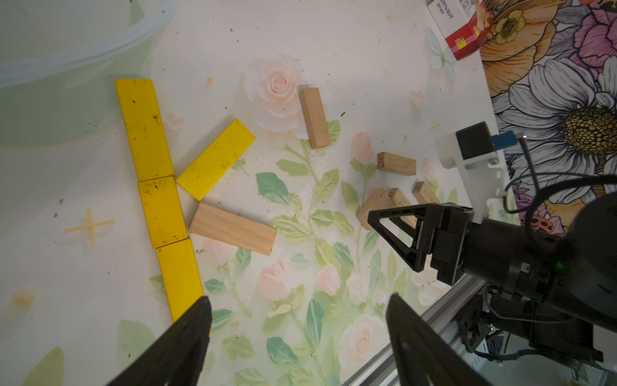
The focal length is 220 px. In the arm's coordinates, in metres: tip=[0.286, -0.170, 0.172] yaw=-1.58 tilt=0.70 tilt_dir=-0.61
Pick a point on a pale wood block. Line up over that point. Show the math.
Pale wood block: pixel (217, 224)
Going straight down, the gripper lands at: (240, 249)
Gap right in the picture: about -0.024 m
Gap up in the picture: about 0.026 m
Picture right, in the arm's axes = (cos(yaw), sin(yaw)) = (cos(-1.58), sin(-1.58)) = (-0.009, -1.000)
Picture up, in the arm's axes = (-sin(yaw), cos(yaw)) = (1.000, -0.009)
Move = gap right * picture right + gap up * picture up = -0.024 * (-0.009, -1.000) + 0.026 * (1.000, -0.009) = (0.026, 0.024) m
Target = tip + move = (0.286, -0.170) + (0.026, 0.024) = (0.312, -0.146) m
Length of the move = sqrt(0.026^2 + 0.024^2) = 0.035 m
Lined up already (within 0.02 m)? 0.035 >= 0.02, so no
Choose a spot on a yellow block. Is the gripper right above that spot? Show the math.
Yellow block: pixel (217, 158)
Going straight down, the gripper lands at: (240, 249)
Gap right in the picture: about -0.027 m
Gap up in the picture: about 0.090 m
Picture right, in the arm's axes = (cos(yaw), sin(yaw)) = (cos(-1.58), sin(-1.58)) = (-0.009, -1.000)
Picture up, in the arm's axes = (-sin(yaw), cos(yaw)) = (1.000, -0.009)
Move = gap right * picture right + gap up * picture up = -0.027 * (-0.009, -1.000) + 0.090 * (1.000, -0.009) = (0.090, 0.026) m
Target = tip + move = (0.286, -0.170) + (0.090, 0.026) = (0.376, -0.144) m
Length of the move = sqrt(0.090^2 + 0.026^2) = 0.094 m
Lined up (within 0.02 m)? 0.094 >= 0.02, so no
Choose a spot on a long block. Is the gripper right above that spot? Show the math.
Long block: pixel (157, 190)
Going straight down, the gripper lands at: (240, 249)
Gap right in the picture: about -0.079 m
Gap up in the picture: about 0.056 m
Picture right, in the arm's axes = (cos(yaw), sin(yaw)) = (cos(-1.58), sin(-1.58)) = (-0.009, -1.000)
Picture up, in the arm's axes = (-sin(yaw), cos(yaw)) = (1.000, -0.009)
Move = gap right * picture right + gap up * picture up = -0.079 * (-0.009, -1.000) + 0.056 * (1.000, -0.009) = (0.057, 0.078) m
Target = tip + move = (0.286, -0.170) + (0.057, 0.078) = (0.343, -0.092) m
Length of the move = sqrt(0.057^2 + 0.078^2) = 0.097 m
Lined up (within 0.02 m)? 0.097 >= 0.02, so no
